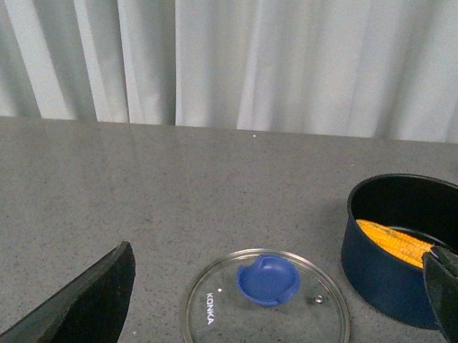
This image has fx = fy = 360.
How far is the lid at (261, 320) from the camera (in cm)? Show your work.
Real size ≈ 16.3 cm
Endpoints: (182, 320), (349, 320)
Apparent size = 349 - 182 = 167 px
Distance = focal length × real size / apparent size = 360 × 16.3 / 167 = 35.1 cm
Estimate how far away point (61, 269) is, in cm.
41.0
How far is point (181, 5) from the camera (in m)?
0.611
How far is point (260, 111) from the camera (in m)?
0.720
